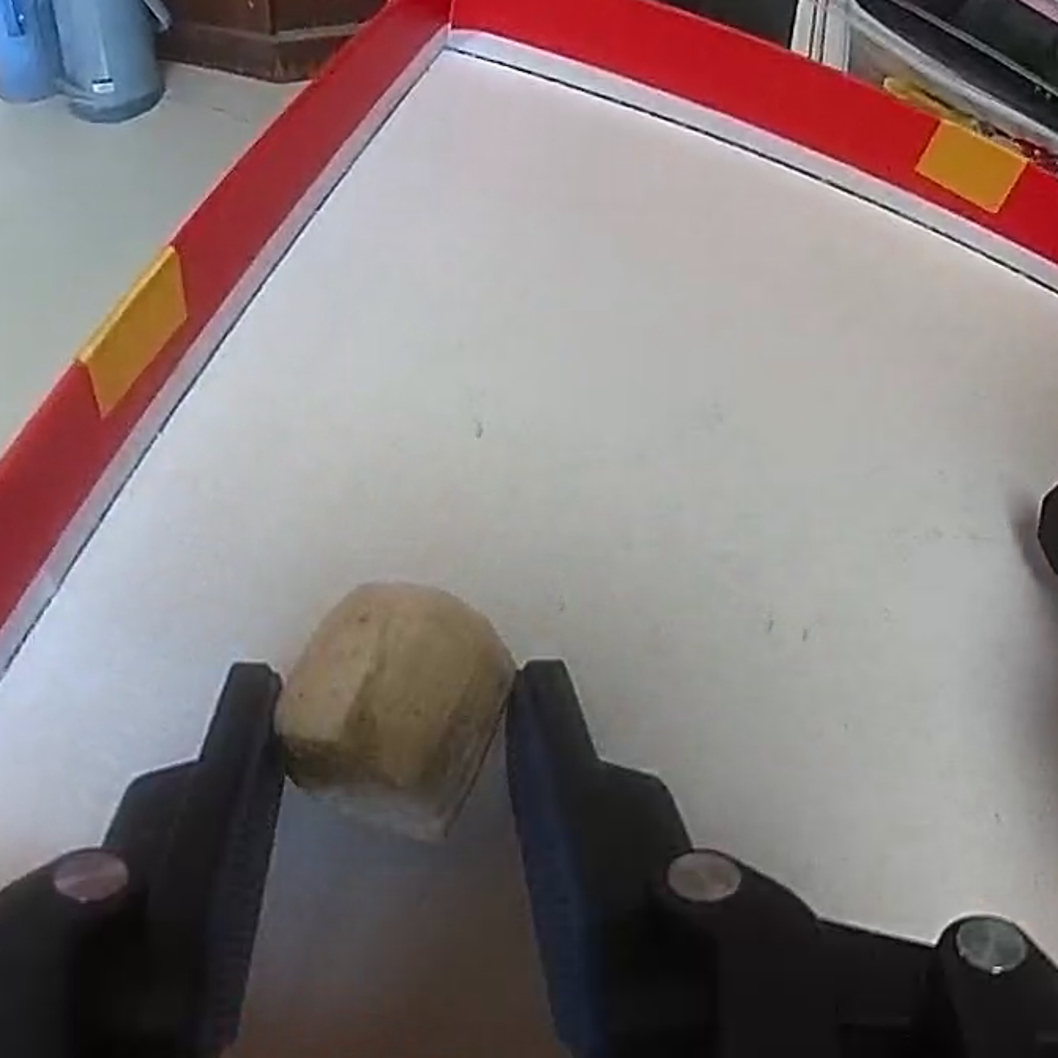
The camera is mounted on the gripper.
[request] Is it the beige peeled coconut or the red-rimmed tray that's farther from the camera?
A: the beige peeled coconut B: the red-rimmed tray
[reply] B
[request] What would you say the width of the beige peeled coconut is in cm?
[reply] 2.5 centimetres
